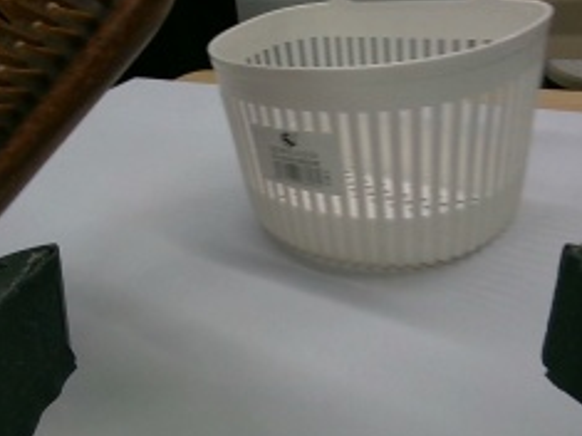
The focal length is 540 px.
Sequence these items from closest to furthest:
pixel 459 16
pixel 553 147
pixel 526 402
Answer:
pixel 526 402
pixel 459 16
pixel 553 147

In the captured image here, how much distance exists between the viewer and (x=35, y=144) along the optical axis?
148 mm

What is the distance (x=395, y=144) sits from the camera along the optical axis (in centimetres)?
21.9

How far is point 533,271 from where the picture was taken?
9.64 inches

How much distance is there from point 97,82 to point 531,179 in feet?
0.832

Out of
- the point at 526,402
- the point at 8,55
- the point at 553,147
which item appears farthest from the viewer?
the point at 553,147

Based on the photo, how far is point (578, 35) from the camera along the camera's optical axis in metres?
1.293

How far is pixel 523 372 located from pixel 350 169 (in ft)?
0.333

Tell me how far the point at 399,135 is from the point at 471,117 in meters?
0.029

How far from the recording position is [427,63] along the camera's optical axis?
20.1 cm

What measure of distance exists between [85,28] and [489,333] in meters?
0.180

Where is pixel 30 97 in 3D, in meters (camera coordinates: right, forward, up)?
(-0.073, 0.147, 0.034)

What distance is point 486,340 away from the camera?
21.3 centimetres

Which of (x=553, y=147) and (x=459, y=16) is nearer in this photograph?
(x=459, y=16)

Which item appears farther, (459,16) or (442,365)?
(459,16)

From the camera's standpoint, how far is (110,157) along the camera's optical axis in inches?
17.15

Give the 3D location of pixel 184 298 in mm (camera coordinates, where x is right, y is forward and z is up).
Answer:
(-52, 260, -39)

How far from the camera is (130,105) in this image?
0.552 metres

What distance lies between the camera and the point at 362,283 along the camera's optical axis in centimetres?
25.3

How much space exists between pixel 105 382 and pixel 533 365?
0.168 m

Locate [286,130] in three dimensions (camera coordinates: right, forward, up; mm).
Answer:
(-2, 235, 38)

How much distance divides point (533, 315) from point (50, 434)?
19.6 centimetres

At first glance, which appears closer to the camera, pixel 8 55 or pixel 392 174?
pixel 8 55
